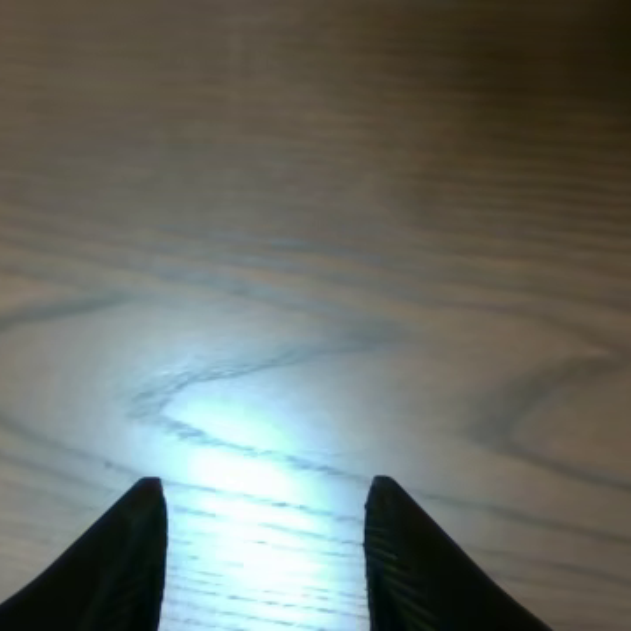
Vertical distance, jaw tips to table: 13.6 centimetres
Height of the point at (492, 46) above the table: 0.0 centimetres
